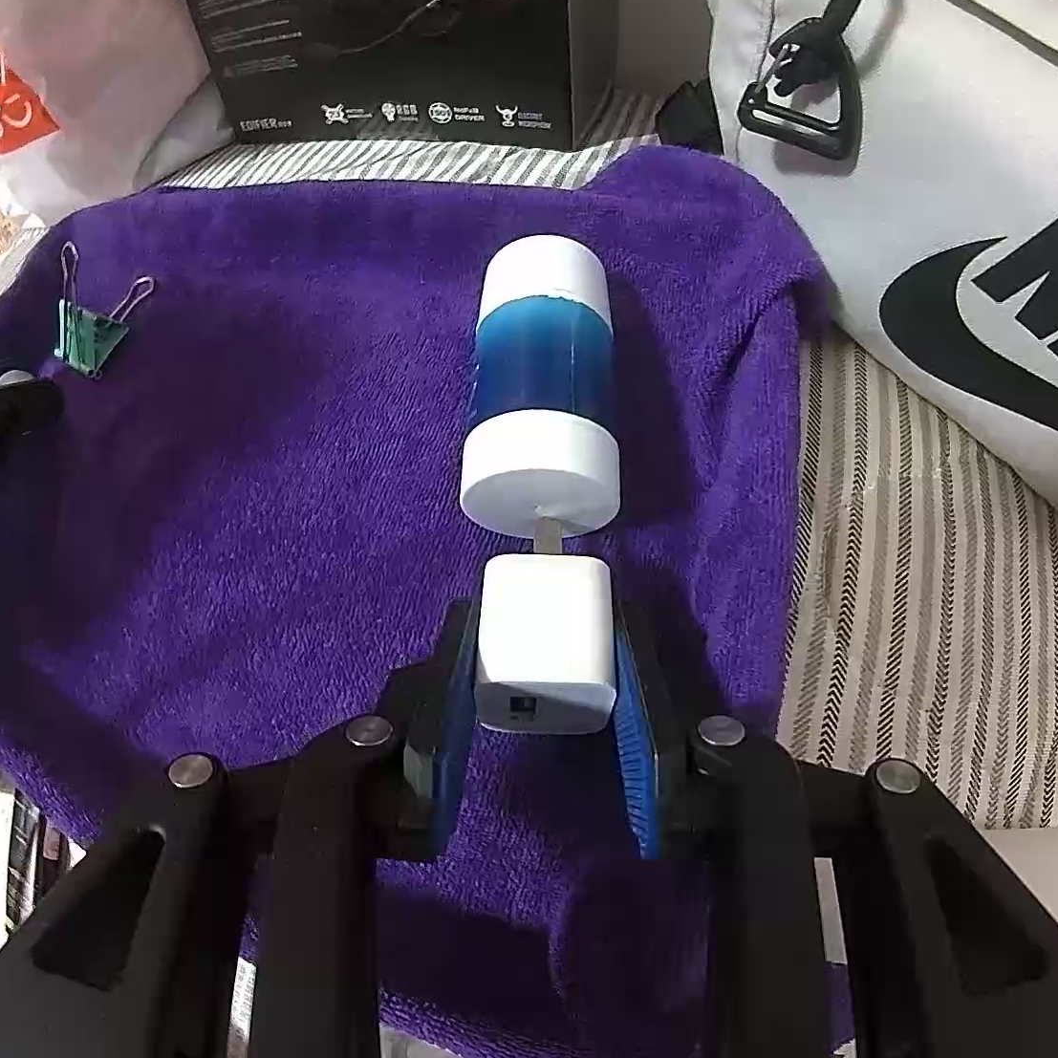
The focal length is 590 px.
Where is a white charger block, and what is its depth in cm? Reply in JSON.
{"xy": [546, 606], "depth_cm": 11.0}
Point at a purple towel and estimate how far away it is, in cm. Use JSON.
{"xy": [217, 554], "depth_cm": 14.7}
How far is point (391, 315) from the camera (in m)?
0.187
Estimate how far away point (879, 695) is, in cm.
12.3
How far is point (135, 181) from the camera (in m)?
0.264
